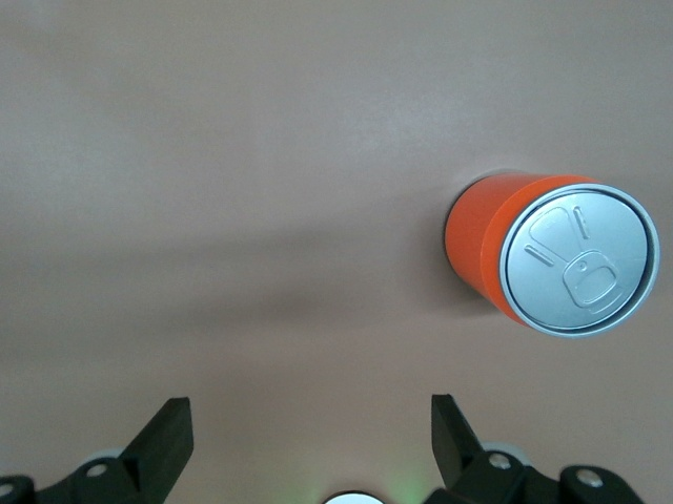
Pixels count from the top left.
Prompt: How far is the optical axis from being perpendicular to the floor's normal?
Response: roughly 78°

